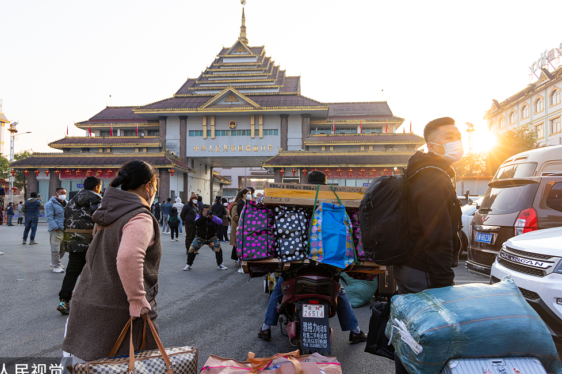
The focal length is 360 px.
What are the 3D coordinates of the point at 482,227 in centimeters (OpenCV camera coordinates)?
(347, 70, 616)

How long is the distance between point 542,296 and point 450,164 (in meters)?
2.13

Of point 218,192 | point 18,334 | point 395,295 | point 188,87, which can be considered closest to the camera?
point 395,295

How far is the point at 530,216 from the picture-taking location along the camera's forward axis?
17.1ft

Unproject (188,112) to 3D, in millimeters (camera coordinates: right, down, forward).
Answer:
(-8624, -6913, 33521)

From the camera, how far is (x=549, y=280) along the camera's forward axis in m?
3.43

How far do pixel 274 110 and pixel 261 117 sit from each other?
1423 mm

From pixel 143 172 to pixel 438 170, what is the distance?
1913 mm

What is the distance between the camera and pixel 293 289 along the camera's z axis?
11.3 ft

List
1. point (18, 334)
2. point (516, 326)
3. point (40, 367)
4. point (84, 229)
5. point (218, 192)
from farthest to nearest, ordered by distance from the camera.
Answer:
point (218, 192) → point (84, 229) → point (18, 334) → point (40, 367) → point (516, 326)

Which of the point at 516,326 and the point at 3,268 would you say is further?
the point at 3,268

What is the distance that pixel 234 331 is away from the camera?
439cm

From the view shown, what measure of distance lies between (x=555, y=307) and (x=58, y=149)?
3921 centimetres

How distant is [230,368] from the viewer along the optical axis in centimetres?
232

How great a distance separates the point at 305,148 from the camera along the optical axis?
3226 centimetres

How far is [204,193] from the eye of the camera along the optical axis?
132 ft

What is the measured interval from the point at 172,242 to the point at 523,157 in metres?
12.6

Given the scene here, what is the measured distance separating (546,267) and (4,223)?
33673mm

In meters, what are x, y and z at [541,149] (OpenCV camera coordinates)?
(4.77, -0.69, 6.57)

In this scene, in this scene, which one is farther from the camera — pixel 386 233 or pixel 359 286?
pixel 359 286

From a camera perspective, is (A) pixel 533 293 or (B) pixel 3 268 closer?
(A) pixel 533 293

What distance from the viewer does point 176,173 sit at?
32561 millimetres

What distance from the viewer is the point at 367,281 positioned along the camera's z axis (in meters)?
5.48
